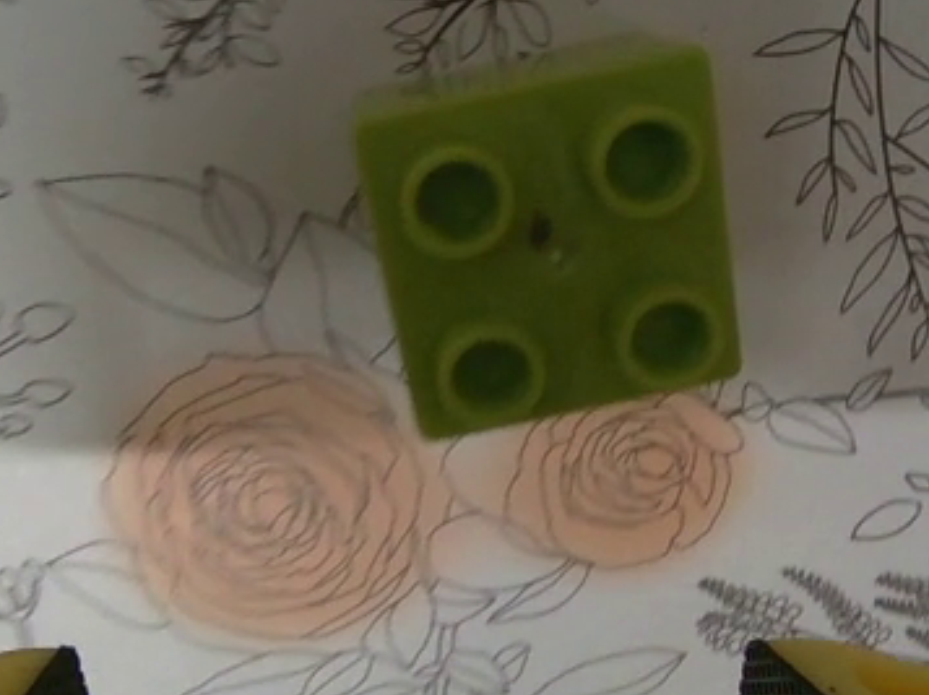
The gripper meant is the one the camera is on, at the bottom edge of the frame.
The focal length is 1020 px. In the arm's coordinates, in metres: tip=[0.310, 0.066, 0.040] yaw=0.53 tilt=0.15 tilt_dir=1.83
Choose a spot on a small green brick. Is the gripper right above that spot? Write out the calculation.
Small green brick: pixel (550, 235)
Where the gripper would land: (404, 531)
Error right in the picture ≈ 0.013 m
Error up in the picture ≈ 0.041 m
Picture right, in the arm's axes = (cos(yaw), sin(yaw)) = (cos(0.53), sin(0.53)) = (0.863, 0.506)
Picture up, in the arm's axes = (-sin(yaw), cos(yaw)) = (-0.506, 0.863)
Move = error right × picture right + error up × picture up = 0.013 × (0.863, 0.506) + 0.041 × (-0.506, 0.863) = (-0.010, 0.042) m
Goal = tip + move = (0.310, 0.066) + (-0.010, 0.042) = (0.300, 0.108) m
Distance to move = √((-0.010)² + 0.042²) = 0.043 m
Lined up (within 0.02 m)? 0.043 ≥ 0.02, so no
